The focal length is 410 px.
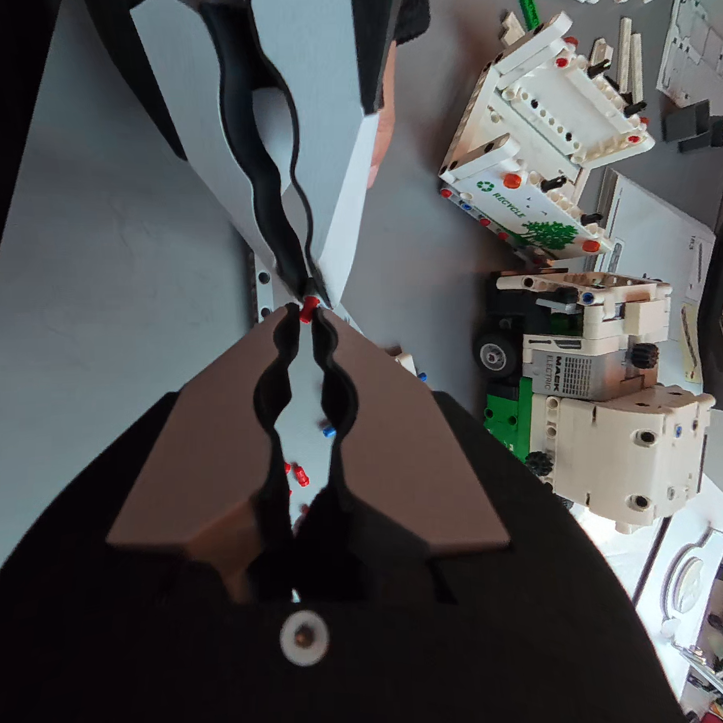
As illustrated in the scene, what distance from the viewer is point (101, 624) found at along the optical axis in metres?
0.051

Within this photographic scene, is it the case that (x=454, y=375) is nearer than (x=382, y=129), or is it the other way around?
(x=382, y=129)

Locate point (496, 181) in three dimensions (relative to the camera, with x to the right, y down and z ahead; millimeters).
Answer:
(66, -91, 216)

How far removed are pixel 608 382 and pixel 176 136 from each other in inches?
8.80

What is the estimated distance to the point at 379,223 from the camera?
222 mm

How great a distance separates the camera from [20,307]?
13.7cm

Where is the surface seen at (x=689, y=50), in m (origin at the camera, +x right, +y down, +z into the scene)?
(0.258, -0.251, 0.363)

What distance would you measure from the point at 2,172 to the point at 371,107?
13.5 cm

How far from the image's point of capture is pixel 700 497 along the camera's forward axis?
50.2 cm

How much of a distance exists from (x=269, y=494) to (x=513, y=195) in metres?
0.207

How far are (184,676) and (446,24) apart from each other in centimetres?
29.2

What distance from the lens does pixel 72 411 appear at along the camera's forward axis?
15.2cm

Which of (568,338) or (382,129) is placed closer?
(382,129)

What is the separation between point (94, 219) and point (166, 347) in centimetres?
5.7

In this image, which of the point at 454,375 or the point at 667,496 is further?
the point at 454,375

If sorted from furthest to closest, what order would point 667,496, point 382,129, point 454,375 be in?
1. point 454,375
2. point 667,496
3. point 382,129

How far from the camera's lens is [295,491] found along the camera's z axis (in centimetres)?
21.6

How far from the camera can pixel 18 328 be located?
0.138m

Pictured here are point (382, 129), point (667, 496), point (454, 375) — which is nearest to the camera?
point (382, 129)

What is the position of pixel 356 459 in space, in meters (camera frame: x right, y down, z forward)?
(-0.002, 0.019, 0.079)

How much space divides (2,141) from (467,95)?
0.231 metres

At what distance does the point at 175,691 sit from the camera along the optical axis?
4.3 centimetres

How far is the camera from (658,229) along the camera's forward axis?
0.367 m
